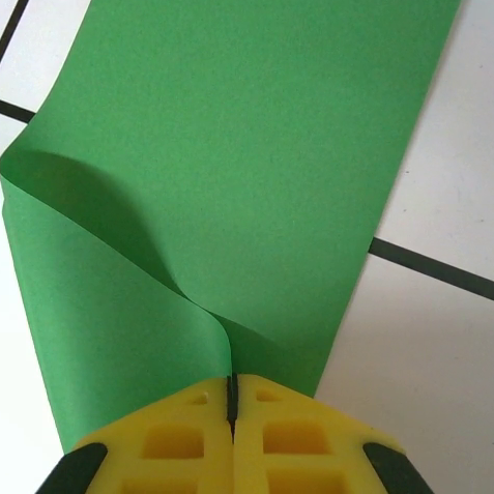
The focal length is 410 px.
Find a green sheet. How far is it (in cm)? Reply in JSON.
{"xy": [198, 177], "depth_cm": 10.6}
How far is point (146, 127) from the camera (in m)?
0.111
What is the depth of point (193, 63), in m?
0.111
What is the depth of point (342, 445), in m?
0.063
